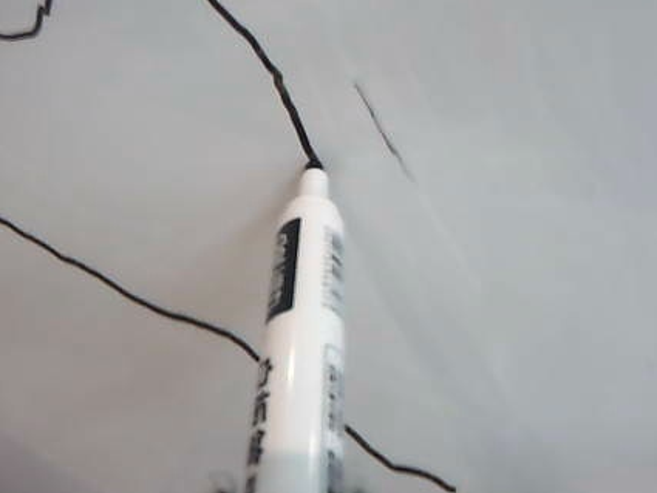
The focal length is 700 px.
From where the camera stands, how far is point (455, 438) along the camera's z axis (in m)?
0.192

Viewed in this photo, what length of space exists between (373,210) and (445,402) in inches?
2.21

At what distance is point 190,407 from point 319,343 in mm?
131

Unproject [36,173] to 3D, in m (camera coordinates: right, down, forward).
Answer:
(-0.093, -0.023, 0.229)

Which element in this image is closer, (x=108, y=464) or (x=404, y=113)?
(x=404, y=113)

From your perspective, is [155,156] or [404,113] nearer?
[404,113]

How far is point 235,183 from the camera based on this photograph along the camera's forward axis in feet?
0.630

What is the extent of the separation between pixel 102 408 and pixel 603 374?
180mm

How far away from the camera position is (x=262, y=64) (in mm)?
173

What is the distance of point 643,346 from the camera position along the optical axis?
15.6 centimetres

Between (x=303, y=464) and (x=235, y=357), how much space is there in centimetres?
12.1

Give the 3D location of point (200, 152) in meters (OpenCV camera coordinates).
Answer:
(-0.035, -0.026, 0.194)

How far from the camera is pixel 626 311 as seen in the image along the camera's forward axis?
15.5 cm

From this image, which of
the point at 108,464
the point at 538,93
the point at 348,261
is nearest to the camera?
the point at 538,93

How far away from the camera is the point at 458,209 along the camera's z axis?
0.538ft

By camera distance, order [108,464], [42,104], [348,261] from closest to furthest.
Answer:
[348,261] → [42,104] → [108,464]

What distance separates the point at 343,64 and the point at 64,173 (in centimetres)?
10.7

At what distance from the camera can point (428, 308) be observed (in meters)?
0.179

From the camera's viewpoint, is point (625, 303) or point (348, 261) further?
point (348, 261)

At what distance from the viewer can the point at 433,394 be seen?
189mm

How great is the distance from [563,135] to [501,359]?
0.059 m

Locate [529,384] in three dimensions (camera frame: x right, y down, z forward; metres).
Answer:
(0.050, 0.034, 0.174)

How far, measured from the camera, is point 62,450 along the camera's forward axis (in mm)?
287
